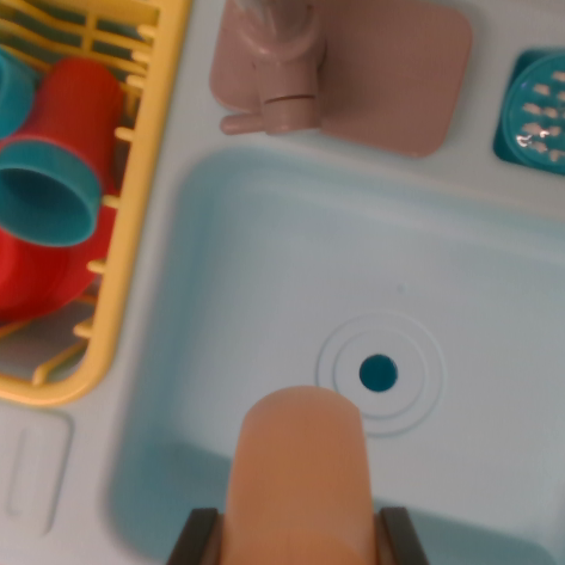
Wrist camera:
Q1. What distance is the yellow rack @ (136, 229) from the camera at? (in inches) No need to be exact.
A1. 11 inches from the camera.

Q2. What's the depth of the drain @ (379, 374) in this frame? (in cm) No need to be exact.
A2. I'd estimate 34 centimeters.

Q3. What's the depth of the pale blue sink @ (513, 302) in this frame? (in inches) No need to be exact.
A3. The camera is 13 inches from the pale blue sink @ (513, 302).

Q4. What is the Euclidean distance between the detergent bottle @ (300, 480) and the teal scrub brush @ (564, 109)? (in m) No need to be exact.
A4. About 0.18 meters apart.

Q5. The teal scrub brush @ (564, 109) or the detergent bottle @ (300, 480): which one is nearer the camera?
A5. Closer: the detergent bottle

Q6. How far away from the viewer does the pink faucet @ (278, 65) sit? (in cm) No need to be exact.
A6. 21 centimeters.

